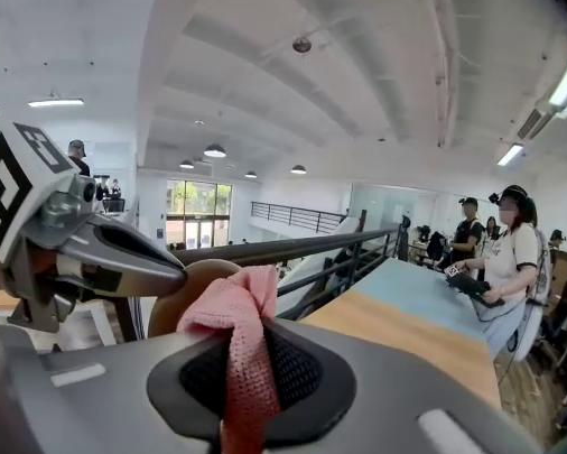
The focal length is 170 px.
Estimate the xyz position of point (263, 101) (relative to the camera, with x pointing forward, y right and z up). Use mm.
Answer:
(3663, -390, 3119)

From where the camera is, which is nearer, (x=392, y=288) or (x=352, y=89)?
(x=392, y=288)

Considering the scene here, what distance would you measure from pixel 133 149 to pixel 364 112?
229.89 inches

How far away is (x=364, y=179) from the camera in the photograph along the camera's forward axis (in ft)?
18.013

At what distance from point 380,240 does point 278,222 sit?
415.6 centimetres

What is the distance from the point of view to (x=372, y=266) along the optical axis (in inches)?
77.08

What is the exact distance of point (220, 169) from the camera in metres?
6.553

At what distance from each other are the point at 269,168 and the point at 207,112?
4.093 m

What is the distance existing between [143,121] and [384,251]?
396.0cm

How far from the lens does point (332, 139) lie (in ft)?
18.714

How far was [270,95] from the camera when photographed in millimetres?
3444

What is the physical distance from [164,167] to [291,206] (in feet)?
18.299

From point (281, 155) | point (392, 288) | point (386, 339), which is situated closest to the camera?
point (386, 339)

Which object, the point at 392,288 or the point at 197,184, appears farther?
the point at 197,184

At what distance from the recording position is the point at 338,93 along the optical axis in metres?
3.205

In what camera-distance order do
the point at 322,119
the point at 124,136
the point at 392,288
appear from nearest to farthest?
the point at 392,288 < the point at 124,136 < the point at 322,119

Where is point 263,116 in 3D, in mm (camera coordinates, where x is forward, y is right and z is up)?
(4266, -463, 3110)

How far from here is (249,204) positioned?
27.118 feet

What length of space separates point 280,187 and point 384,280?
683.7cm

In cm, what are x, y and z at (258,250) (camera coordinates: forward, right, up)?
(60.6, -9.0, -8.6)

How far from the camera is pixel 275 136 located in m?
5.629

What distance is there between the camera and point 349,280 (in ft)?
4.765

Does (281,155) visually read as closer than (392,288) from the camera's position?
No
